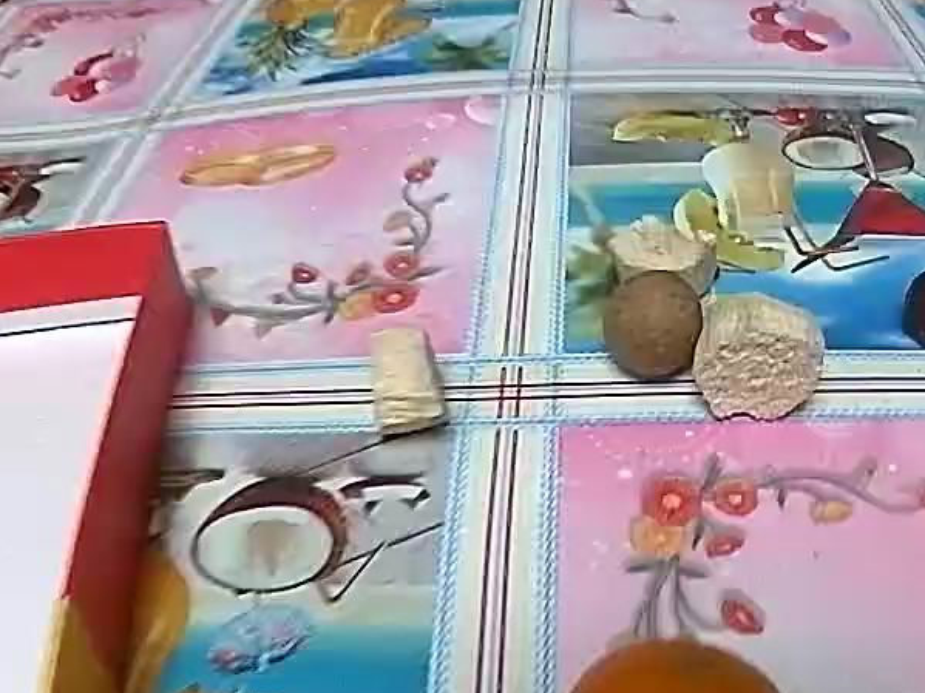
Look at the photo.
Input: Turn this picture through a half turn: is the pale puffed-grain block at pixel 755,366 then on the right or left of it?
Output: Left
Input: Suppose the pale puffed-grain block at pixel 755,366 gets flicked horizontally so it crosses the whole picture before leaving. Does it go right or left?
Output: Left
